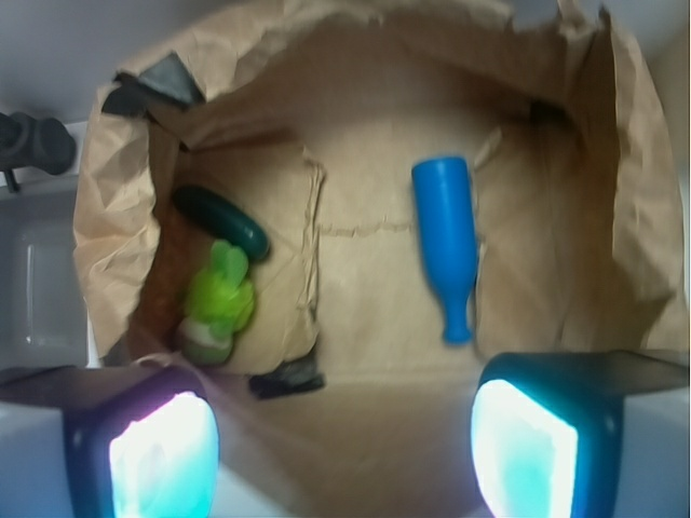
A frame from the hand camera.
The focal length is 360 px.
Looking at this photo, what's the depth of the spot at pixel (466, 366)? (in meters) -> 0.223 meters.
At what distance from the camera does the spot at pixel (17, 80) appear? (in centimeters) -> 22.4 centimeters.
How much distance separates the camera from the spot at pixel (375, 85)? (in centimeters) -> 22.6 centimeters.
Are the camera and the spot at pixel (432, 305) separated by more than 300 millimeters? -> Nope.
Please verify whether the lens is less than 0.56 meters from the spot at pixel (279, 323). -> Yep.
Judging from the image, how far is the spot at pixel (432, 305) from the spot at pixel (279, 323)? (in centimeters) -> 10.0 centimeters.
